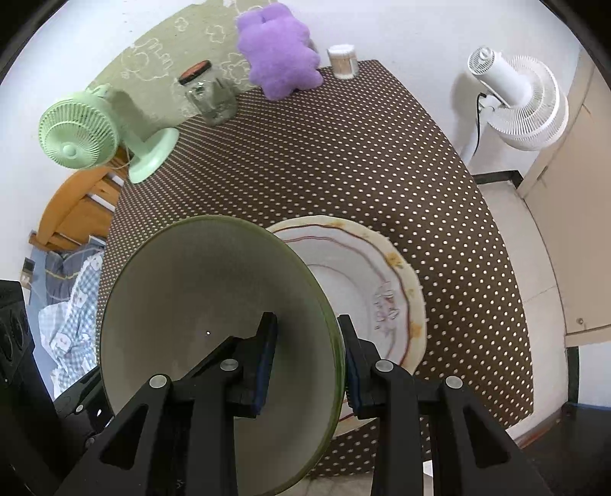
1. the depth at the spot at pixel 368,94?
about 33.5 centimetres
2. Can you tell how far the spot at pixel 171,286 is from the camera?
about 12.0 centimetres
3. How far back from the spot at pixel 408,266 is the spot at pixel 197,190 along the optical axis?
about 16.3 centimetres
